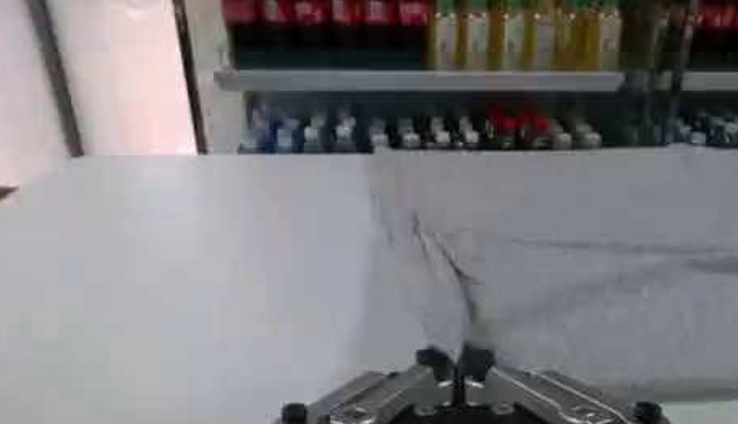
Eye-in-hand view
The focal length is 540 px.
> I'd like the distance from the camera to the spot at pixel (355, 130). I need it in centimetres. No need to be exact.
126 cm.
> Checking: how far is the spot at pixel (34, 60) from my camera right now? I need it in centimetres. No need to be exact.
181 cm.
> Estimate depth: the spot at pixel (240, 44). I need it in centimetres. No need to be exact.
118 cm.
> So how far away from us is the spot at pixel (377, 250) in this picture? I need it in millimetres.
317 mm.
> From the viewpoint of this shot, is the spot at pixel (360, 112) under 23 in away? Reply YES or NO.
NO.
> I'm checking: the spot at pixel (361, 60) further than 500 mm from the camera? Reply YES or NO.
YES.
